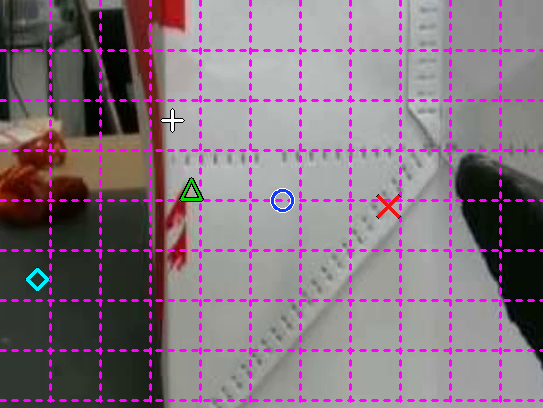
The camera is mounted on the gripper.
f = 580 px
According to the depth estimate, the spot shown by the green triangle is 204 mm from the camera.
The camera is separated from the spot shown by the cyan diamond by 385 mm.
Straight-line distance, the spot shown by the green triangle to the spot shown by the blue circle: 33 mm.
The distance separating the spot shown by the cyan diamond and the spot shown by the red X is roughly 268 mm.
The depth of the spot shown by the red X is 220 mm.
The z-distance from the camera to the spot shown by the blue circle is 211 mm.
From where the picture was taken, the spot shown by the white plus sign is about 198 mm away.
